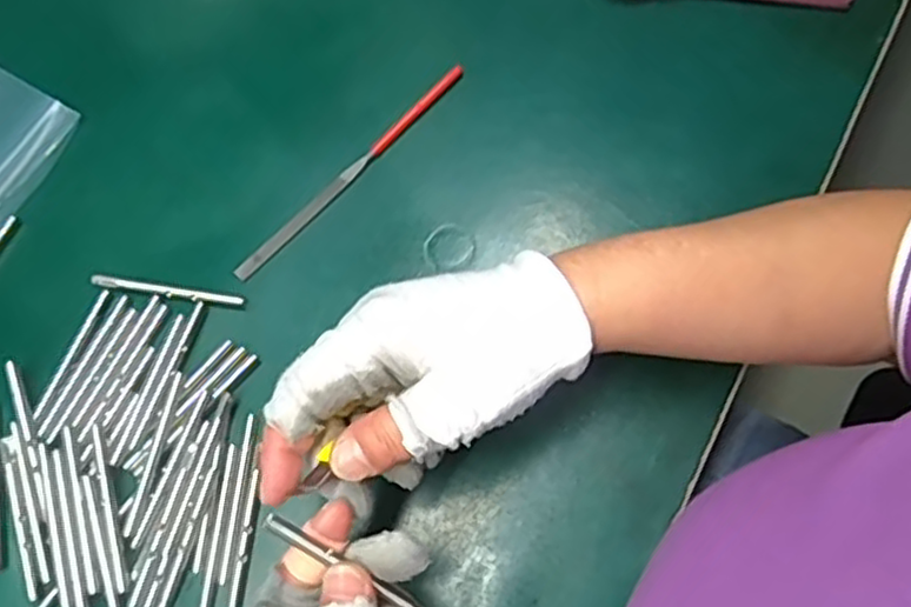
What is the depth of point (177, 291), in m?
0.405
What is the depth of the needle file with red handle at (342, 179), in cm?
42.1
